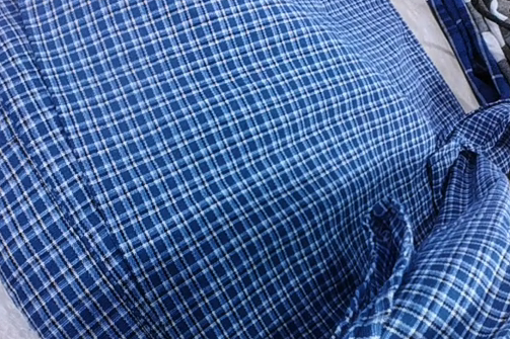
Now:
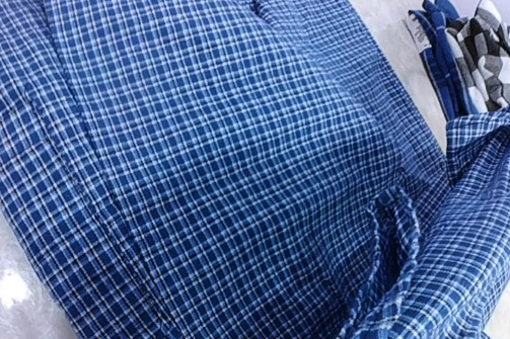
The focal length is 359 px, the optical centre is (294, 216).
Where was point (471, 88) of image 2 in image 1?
[486, 33]
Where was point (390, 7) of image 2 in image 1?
out of view
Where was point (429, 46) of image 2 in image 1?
out of view
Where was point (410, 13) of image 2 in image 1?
out of view
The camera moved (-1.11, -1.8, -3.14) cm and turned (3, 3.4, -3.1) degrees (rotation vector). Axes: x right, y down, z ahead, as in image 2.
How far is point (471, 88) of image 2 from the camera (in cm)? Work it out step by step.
Same point in image 1: (486, 33)
Lens distortion: too large to triangulate
Depth ≈ 35.3 cm
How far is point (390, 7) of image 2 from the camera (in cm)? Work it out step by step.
Same point in image 1: out of view, so can't triangulate
Depth ≈ 37.5 cm
